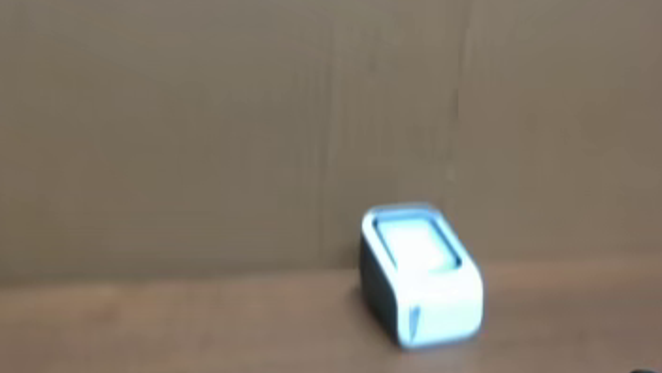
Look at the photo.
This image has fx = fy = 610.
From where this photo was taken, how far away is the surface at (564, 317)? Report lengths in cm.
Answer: 64.8 centimetres
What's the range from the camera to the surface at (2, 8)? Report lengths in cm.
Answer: 55.9 centimetres
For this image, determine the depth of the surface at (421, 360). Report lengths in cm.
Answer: 56.2 centimetres
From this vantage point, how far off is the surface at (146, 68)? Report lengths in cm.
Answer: 60.6 centimetres
